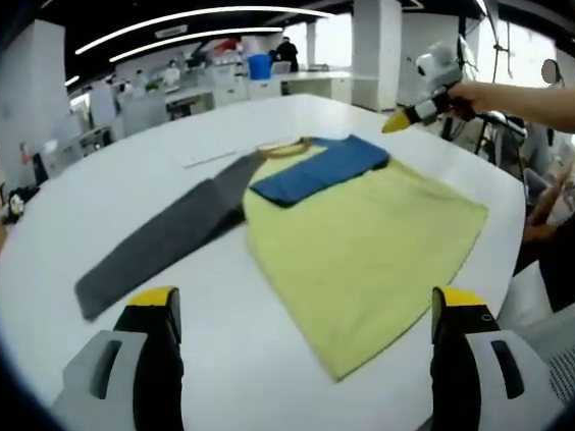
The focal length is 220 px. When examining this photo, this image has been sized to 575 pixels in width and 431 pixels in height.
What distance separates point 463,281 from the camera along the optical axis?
0.618ft

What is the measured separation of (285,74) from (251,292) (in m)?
3.372

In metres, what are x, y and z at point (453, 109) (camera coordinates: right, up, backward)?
(0.282, 0.178, -0.256)

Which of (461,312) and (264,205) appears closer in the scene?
(461,312)

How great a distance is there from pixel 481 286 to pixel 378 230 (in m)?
0.166

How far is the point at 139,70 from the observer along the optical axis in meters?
4.015

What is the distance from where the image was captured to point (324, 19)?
3.959m

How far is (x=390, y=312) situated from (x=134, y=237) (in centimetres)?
36.0

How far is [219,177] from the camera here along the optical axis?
1.284ft

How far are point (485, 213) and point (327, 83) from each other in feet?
9.785

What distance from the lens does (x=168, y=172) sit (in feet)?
1.438

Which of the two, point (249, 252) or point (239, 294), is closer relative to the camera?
point (239, 294)

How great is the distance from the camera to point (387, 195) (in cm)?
32.8

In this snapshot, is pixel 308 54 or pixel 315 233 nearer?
pixel 315 233

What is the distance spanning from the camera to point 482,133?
1.059m

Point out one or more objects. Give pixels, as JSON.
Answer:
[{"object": "white bench", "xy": [275, 387]}]

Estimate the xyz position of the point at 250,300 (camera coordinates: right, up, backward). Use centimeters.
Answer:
(-3.9, -8.6, -20.8)

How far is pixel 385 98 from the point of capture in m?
3.635
